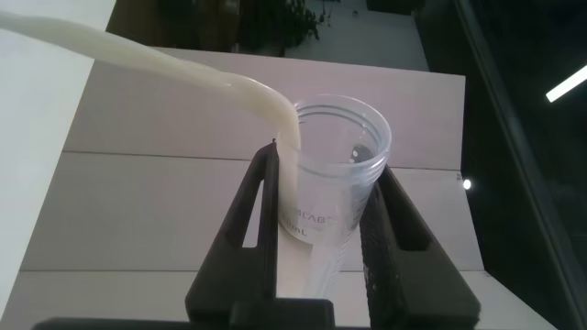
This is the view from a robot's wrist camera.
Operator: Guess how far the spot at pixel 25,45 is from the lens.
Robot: 25 centimetres
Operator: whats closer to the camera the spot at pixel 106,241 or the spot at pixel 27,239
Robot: the spot at pixel 27,239
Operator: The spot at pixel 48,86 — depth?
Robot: 28 centimetres
